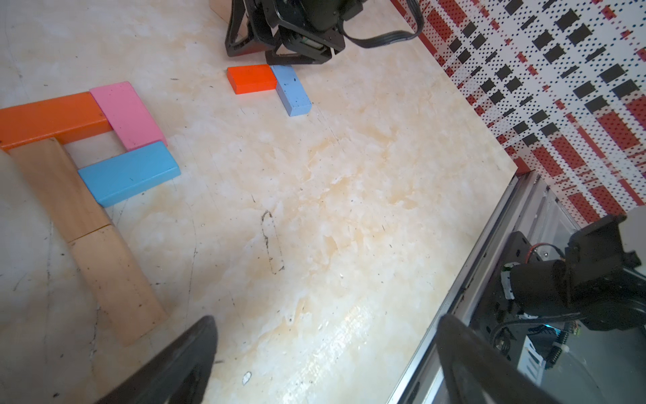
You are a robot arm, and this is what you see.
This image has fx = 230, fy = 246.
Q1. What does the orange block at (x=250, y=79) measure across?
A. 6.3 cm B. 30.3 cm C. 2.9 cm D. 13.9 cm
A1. C

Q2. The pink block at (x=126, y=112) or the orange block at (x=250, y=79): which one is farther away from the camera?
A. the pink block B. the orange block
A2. B

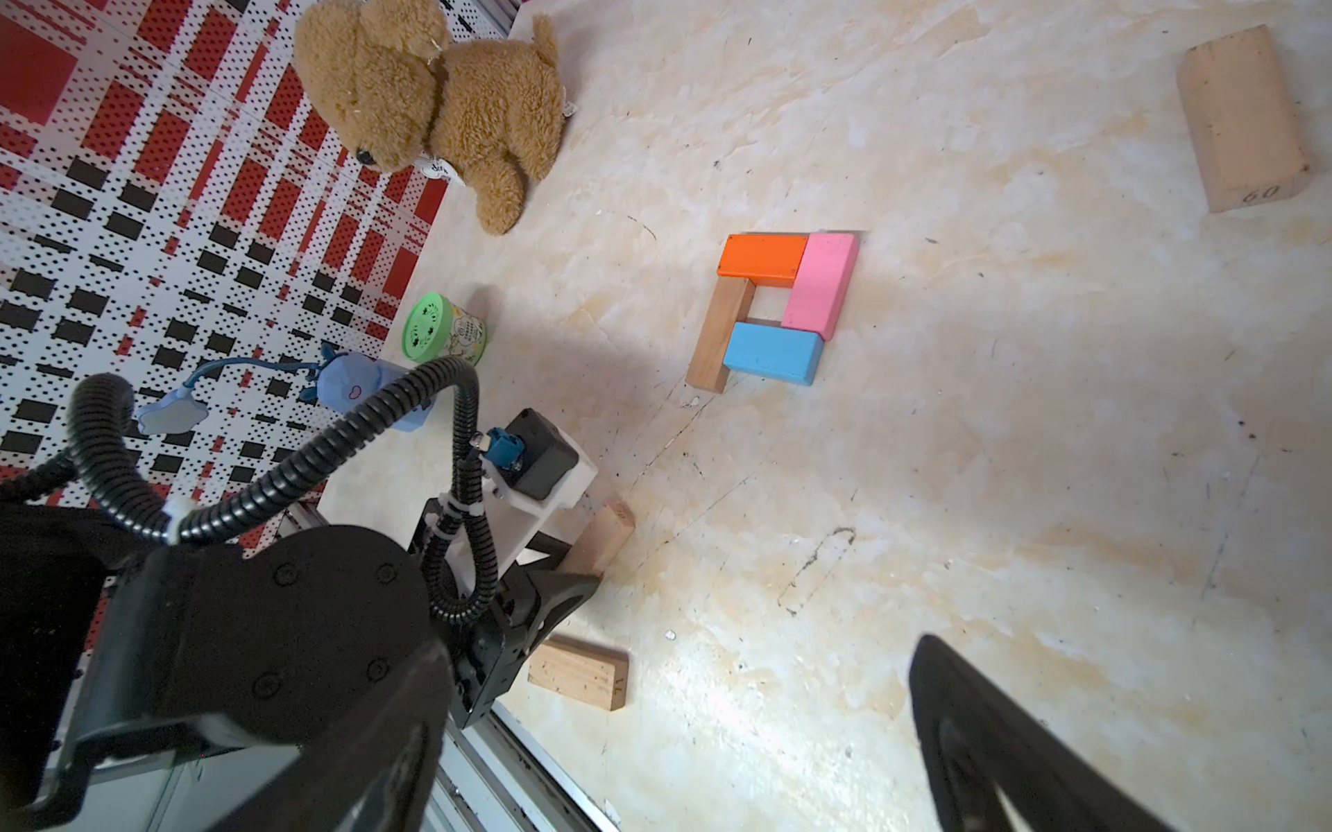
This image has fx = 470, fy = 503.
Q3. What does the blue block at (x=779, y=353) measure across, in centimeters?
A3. 3.0 cm

